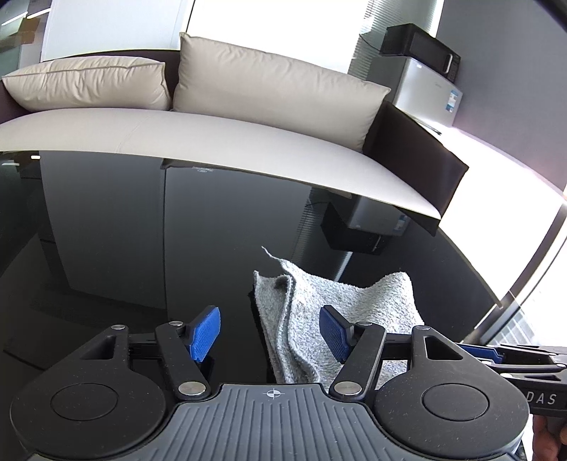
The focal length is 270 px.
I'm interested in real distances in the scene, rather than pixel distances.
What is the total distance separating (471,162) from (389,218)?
4.078 ft

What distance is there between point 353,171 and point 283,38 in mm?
933

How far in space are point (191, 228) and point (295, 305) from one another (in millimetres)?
152

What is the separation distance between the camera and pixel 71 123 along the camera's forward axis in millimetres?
619

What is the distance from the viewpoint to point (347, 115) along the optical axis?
41.55 inches

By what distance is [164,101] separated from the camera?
39.27 inches

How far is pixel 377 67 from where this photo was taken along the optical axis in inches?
52.31

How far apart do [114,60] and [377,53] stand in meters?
1.63

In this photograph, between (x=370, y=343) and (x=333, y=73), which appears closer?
(x=370, y=343)

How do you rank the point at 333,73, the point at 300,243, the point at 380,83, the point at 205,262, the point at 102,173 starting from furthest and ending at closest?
the point at 380,83 → the point at 333,73 → the point at 102,173 → the point at 300,243 → the point at 205,262

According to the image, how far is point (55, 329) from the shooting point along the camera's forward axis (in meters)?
0.15

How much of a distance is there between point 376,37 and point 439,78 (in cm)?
58.0

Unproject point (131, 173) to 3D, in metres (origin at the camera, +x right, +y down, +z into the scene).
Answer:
(-0.226, -0.119, 0.371)

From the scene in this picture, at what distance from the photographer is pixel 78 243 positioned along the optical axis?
22.5cm

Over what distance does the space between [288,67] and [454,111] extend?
1.08 meters

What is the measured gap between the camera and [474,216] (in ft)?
3.77

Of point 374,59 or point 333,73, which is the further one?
point 374,59

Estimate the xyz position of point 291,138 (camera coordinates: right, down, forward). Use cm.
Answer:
(7.1, -40.3, 92.3)

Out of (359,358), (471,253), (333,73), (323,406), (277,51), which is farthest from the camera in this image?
(277,51)

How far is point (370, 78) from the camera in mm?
1417

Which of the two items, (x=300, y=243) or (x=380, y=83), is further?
(x=380, y=83)

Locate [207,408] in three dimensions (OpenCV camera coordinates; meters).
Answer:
(-0.015, 0.039, 0.054)

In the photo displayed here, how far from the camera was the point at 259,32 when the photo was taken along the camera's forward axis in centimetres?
104.9
